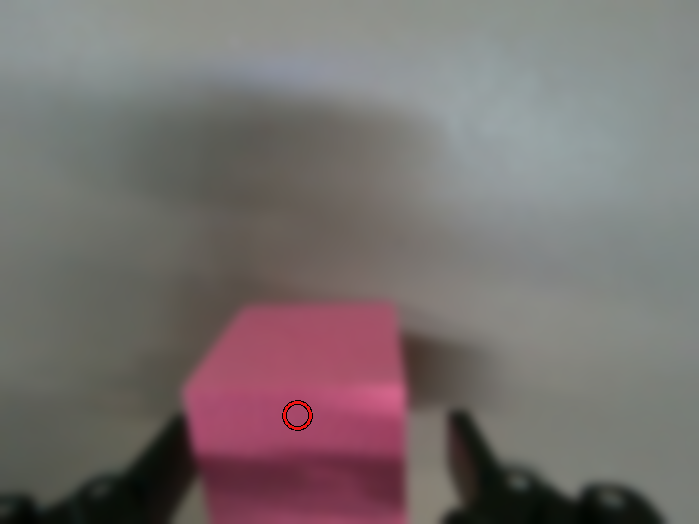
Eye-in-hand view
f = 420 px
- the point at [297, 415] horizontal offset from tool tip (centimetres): 0.4 to the left
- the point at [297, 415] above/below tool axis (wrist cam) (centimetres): 2.6 up
